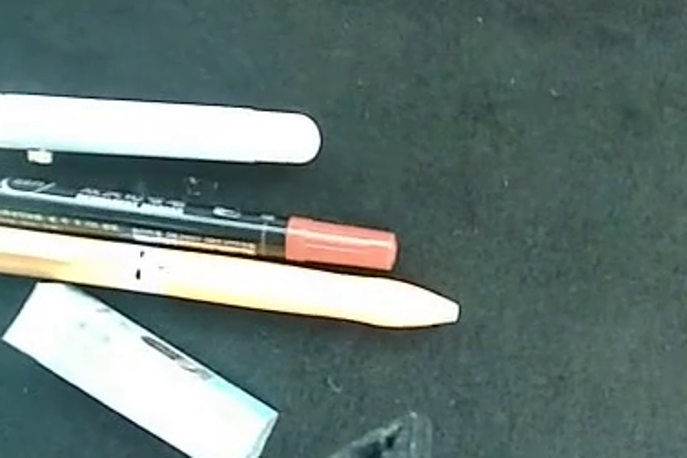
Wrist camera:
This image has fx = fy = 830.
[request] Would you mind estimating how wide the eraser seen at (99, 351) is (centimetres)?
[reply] Around 1.9 cm.
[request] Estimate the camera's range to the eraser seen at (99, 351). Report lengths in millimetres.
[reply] Around 192 mm.
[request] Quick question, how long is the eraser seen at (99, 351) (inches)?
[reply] Around 2.5 in.
